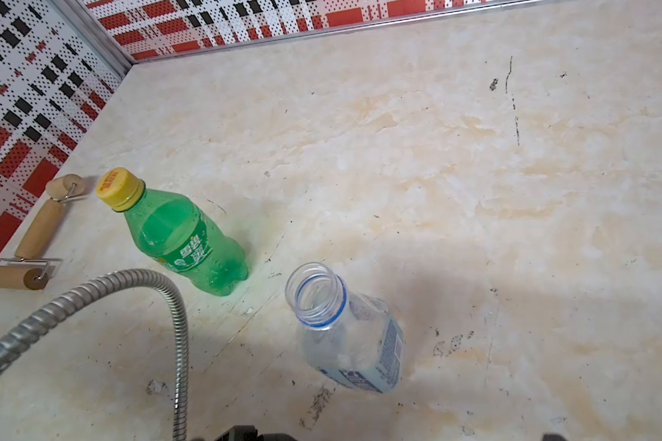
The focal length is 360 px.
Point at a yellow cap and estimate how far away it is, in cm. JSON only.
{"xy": [119, 189], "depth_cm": 28.6}
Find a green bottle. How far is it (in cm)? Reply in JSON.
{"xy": [177, 234], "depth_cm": 32.6}
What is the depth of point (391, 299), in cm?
35.7
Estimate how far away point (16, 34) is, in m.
0.634
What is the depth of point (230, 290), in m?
0.408
